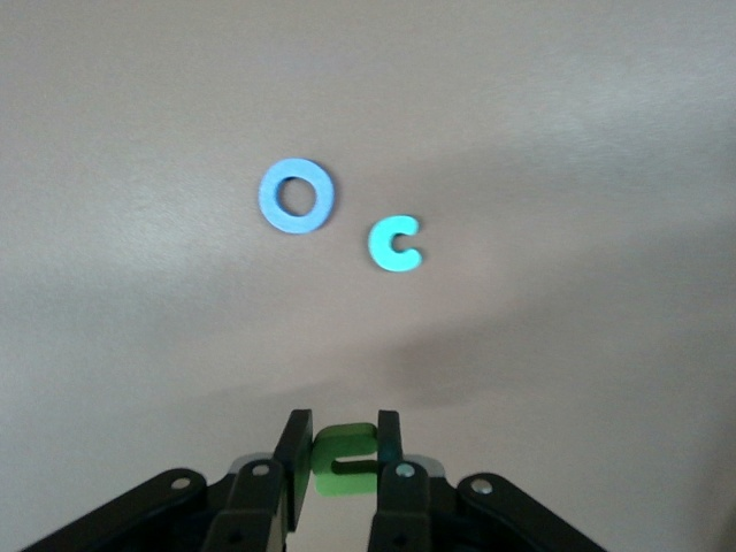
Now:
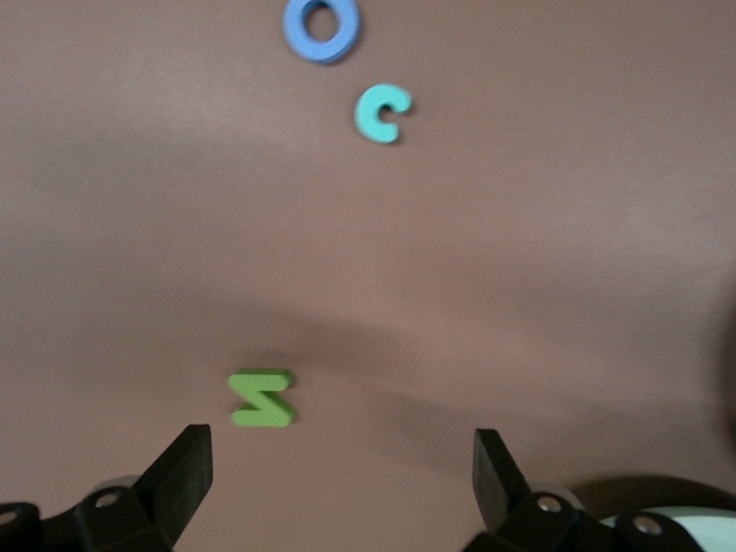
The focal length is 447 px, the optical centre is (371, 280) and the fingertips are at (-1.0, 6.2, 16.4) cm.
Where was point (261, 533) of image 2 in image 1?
out of view
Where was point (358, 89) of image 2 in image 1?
[362, 230]
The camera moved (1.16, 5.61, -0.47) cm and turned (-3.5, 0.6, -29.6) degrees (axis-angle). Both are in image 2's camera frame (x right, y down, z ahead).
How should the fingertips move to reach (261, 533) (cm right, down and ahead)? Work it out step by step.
Same point in image 1: out of view, so can't triangulate
Depth ≈ 26.0 cm
Right of the camera = (x − centre x) × depth / focal length = (261 − 371) × 26.0 / 447 = -6.4 cm
Down from the camera = (y − centre y) × depth / focal length = (533 − 280) × 26.0 / 447 = 14.7 cm
Offset = (right, down, depth) − fingertips = (-6.4, 14.7, 26.0) − (-1.0, 6.2, 16.4) = (-5.4, 8.5, 9.6) cm
Between the fingers? no
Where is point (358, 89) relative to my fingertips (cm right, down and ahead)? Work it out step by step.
Same point in image 1: (362, 230)
Lens distortion: small
Corrected for the turn = (362, 230) rotated by (3.5, -0.6, 29.6) degrees = (390, 204)
Shift in y = 204 − 89 = 115 px
Pixels from centre = 204 − 280 = -76 px
Depth = (focal length × move down − pixels from centre × move ahead) / shift = (447 × 5.61 − (-76) × (-0.47)) / 115 = (2507.67 − 35.72) / 115 = 2471.95 / 115 = 21.5 cm
Right of the camera = (x − centre x) × depth / focal length = (358 − 371) × 21.5 / 447 = -0.6 cm
Down from the camera = (y − centre y) × depth / focal length = (89 − 280) × 21.5 / 447 = -9.2 cm
Offset = (right, down, depth) − fingertips = (-0.6, -9.2, 21.5) − (-1.0, 6.2, 16.4) = (0.4, -15.4, 5.1) cm
Between the fingers? no
